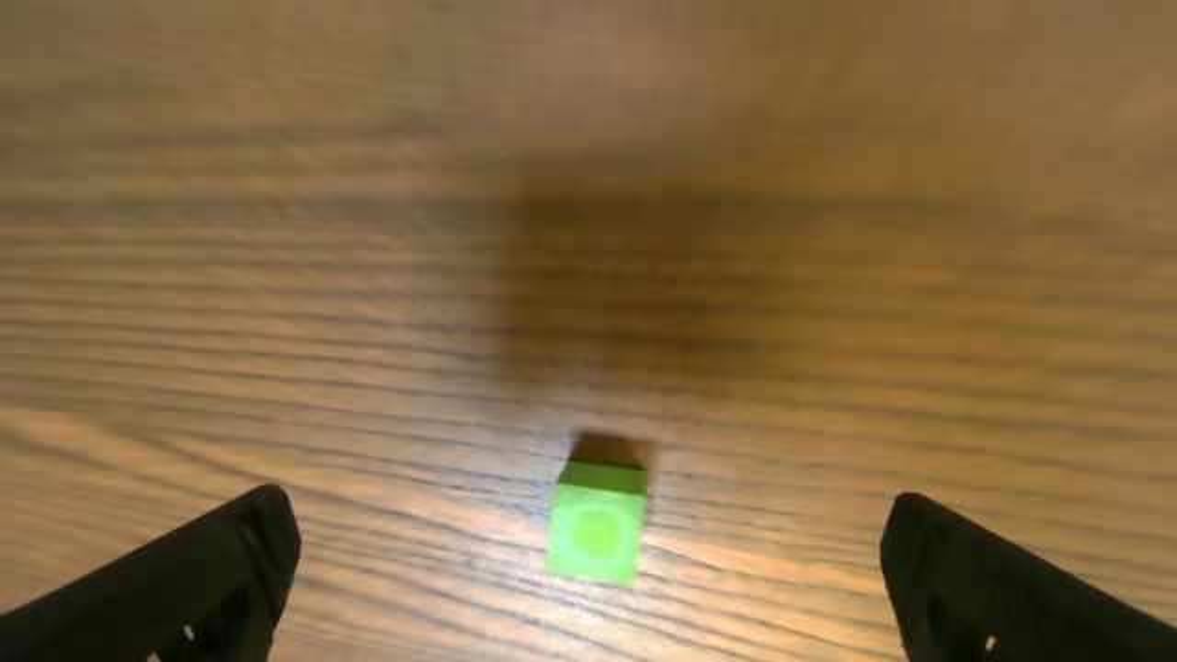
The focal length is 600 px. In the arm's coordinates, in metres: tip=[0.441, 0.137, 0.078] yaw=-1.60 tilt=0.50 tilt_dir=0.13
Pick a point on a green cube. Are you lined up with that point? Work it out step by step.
Green cube: at (598, 521)
Where the gripper would land: (615, 431)
Offset right in the image ≈ -0.003 m
Offset up in the image ≈ -0.022 m
Image right, in the arm's axes = (cos(yaw), sin(yaw)) = (cos(-1.60), sin(-1.60)) = (-0.029, -1.000)
Image up, in the arm's axes = (-sin(yaw), cos(yaw)) = (1.000, -0.029)
Move = offset right · image right + offset up · image up = -0.003 · (-0.029, -1.000) + (-0.022) · (1.000, -0.029) = (-0.022, 0.004) m
Goal = tip + move = (0.441, 0.137) + (-0.022, 0.004) = (0.419, 0.141) m
Distance to move = √((-0.022)² + 0.004²) = 0.022 m
Lined up (within 0.02 m)? 0.022 ≥ 0.02, so no
